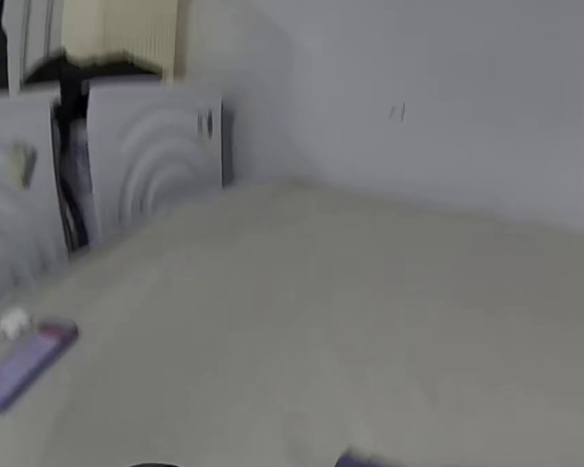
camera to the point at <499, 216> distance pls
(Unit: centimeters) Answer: 88.8
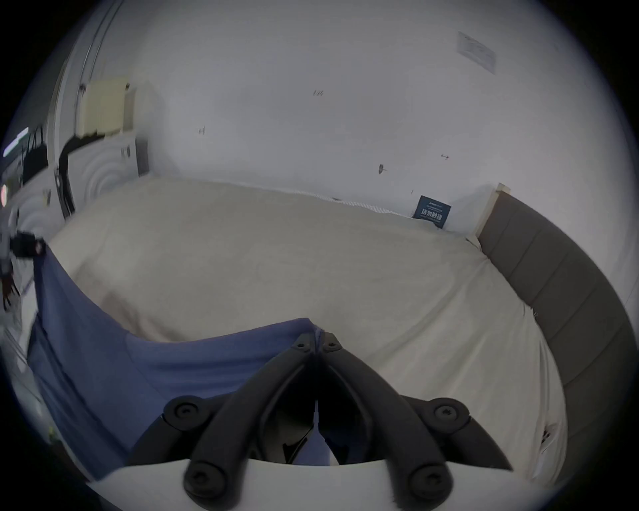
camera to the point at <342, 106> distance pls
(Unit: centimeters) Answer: 62.8
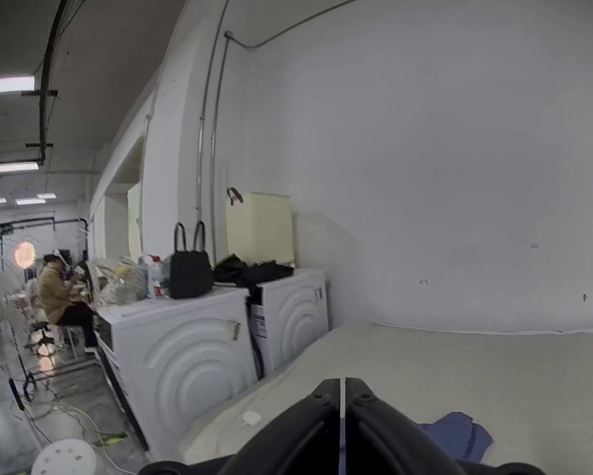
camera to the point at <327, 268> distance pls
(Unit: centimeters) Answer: 167.3
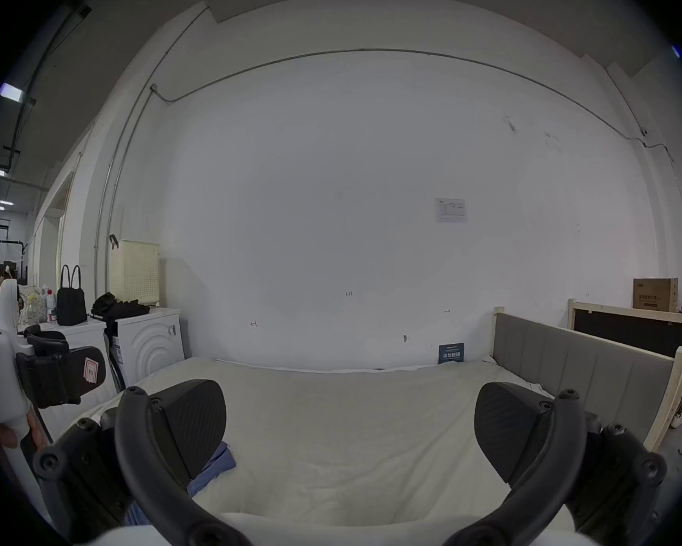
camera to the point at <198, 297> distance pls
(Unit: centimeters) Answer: 145.5
